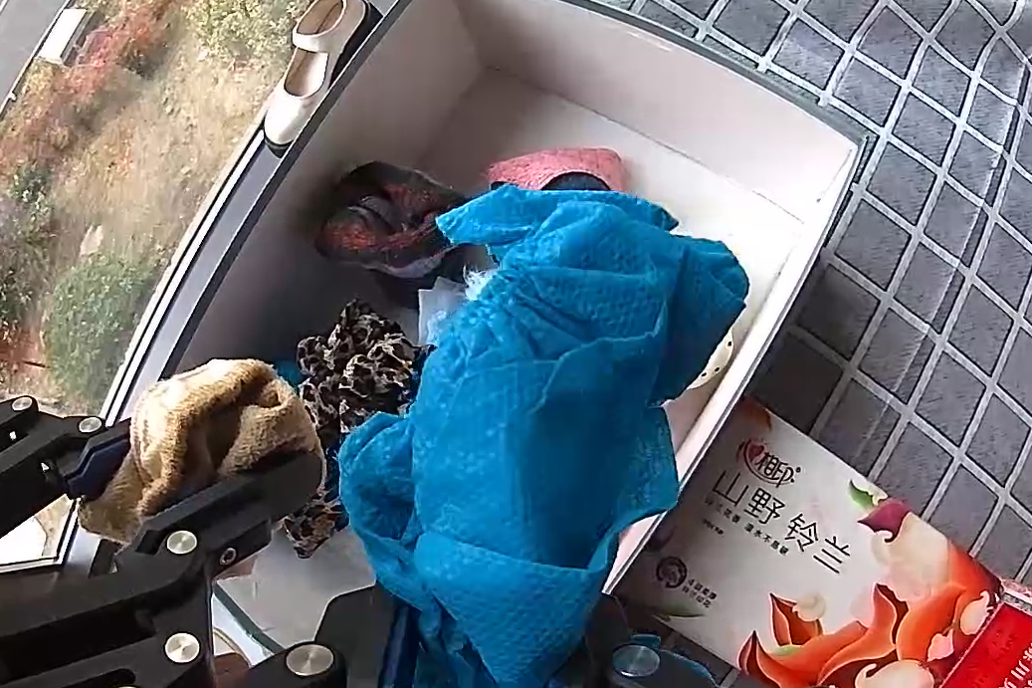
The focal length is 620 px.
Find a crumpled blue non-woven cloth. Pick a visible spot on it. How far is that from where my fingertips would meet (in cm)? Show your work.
Where the fingertips would meet: at (481, 554), depth ≈ 12.9 cm
Crumpled blue non-woven cloth: at (550, 401), depth ≈ 7.9 cm
Forward = object depth - fingertip depth = 7.9 - 12.9 = -5.0 cm
Right of the fingertips ≈ 0.9 cm
Down from the fingertips ≈ -3.4 cm
Total distance = √(forward² + right² + down²) = √((-5.0)² + 0.9² + (-3.4)²) = 6.1 cm
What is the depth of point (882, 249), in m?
0.255
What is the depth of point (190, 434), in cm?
13.6
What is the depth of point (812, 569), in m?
0.199
